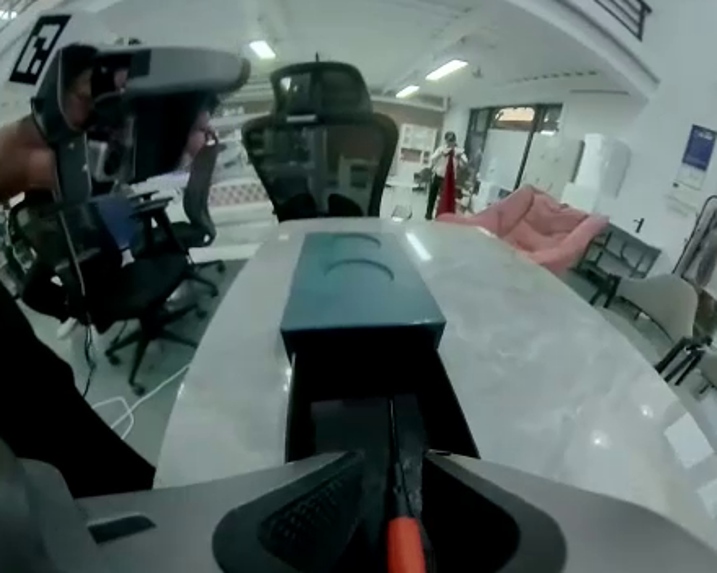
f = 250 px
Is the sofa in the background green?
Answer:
No, it is pink.
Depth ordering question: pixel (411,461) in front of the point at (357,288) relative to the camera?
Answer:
Yes
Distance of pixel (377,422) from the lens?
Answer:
8.1 inches
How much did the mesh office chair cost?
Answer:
I can't tell the chair's price from the photo.
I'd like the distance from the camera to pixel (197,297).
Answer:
67.8 inches
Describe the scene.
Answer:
A gripper is over a glossy pale table, near an open dark drawer-like box with a teal top and a tool with an orange-red handle. Black office chairs and a pink sofa stand around the bright room. A person is standing in the background, and part of another person and some equipment are at the left.
